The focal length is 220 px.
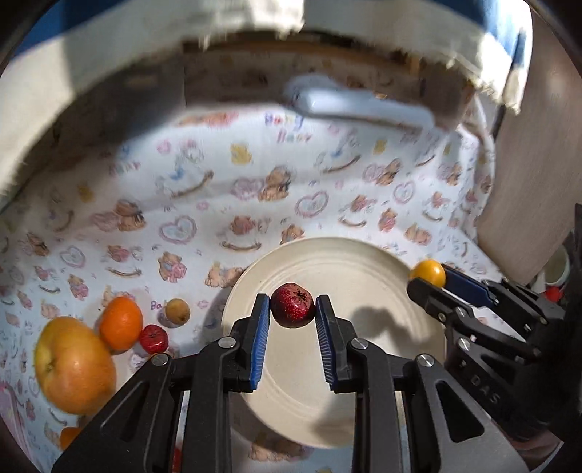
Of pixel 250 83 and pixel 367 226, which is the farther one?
pixel 367 226

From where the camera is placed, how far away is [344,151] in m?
0.181

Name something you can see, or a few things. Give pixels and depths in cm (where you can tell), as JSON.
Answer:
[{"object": "large yellow-orange apple", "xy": [75, 366]}, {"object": "small tan round fruit", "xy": [177, 311], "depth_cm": 16.9}, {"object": "white cloth", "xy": [218, 189], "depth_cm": 17.0}, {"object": "small dark-red speckled fruit", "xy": [293, 305], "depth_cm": 11.1}, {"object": "pale wooden panel", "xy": [524, 182]}, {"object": "small red fruit", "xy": [154, 339], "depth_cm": 14.7}]

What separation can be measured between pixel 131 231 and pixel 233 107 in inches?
5.48

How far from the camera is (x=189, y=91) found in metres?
0.179

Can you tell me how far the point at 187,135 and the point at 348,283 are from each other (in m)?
0.190

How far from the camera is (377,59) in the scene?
23.7 cm

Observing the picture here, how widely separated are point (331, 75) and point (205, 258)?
0.269m

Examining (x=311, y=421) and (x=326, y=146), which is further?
(x=326, y=146)

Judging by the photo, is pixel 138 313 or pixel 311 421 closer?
pixel 311 421

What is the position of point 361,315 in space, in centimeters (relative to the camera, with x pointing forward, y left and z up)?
(19.1, -6.6, -6.7)

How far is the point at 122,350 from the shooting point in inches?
5.88

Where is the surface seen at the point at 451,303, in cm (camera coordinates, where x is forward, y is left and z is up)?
(10.8, -10.0, -3.7)

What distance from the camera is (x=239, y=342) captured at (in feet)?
0.253

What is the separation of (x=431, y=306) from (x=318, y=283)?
111 mm

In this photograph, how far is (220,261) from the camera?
0.219 meters

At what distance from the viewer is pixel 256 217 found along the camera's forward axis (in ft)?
0.677

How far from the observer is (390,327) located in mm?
183
